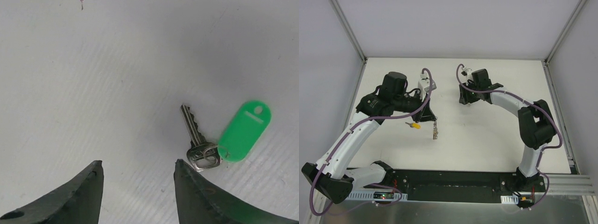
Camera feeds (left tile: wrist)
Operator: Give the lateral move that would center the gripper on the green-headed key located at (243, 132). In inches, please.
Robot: right 3.0
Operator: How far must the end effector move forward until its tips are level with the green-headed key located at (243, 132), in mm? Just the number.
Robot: 40
